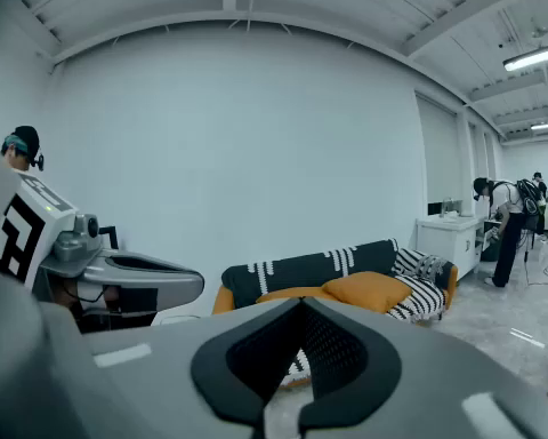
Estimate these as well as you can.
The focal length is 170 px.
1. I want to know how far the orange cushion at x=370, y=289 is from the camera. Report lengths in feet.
2.9 feet
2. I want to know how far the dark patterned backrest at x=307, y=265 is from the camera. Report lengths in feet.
4.2 feet
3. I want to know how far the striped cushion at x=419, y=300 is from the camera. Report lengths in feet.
2.8 feet
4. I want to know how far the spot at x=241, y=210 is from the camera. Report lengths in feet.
4.2 feet
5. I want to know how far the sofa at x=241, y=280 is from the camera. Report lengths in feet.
4.0 feet
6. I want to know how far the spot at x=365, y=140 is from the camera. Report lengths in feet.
4.6 feet
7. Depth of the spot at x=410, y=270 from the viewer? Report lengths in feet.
3.9 feet
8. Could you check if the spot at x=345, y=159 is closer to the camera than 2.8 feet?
Nope
